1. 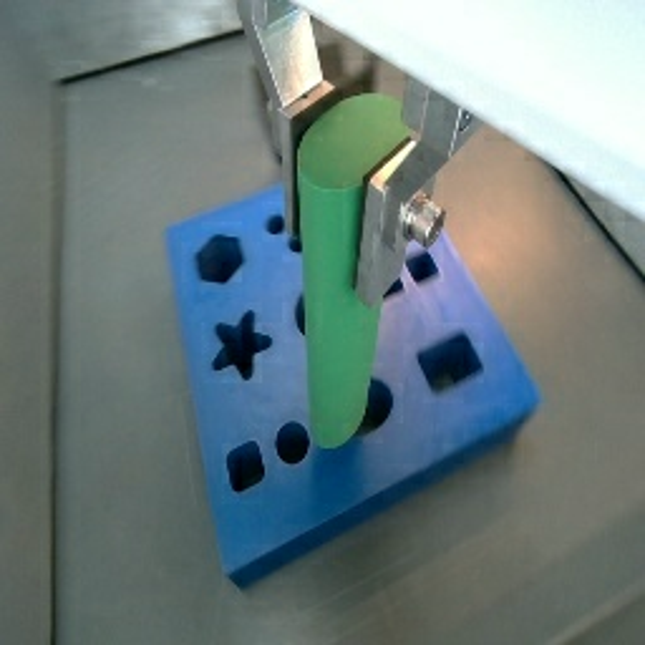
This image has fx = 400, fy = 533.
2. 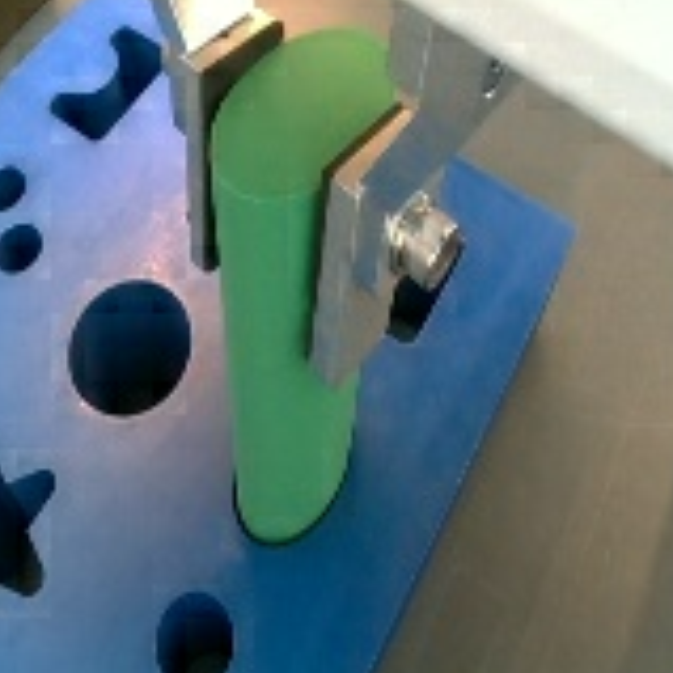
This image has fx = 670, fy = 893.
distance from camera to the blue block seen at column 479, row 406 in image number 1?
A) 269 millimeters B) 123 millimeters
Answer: A
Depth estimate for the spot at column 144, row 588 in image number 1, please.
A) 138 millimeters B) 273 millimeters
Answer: B
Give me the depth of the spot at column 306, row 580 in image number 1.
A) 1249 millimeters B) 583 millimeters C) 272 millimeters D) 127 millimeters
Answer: C
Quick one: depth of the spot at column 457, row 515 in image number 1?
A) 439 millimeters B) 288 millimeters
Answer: B
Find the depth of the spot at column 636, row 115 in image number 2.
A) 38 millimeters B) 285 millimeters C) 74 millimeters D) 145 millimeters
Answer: C
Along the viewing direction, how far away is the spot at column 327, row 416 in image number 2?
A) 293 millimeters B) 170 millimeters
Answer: B
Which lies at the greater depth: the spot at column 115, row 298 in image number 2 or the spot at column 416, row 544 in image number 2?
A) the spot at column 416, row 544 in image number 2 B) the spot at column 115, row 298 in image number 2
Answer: B
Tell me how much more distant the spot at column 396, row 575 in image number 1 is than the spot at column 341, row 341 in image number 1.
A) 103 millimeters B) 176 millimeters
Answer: A
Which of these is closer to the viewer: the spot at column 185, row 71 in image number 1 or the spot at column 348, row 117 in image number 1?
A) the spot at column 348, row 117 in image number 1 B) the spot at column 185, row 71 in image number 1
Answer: A
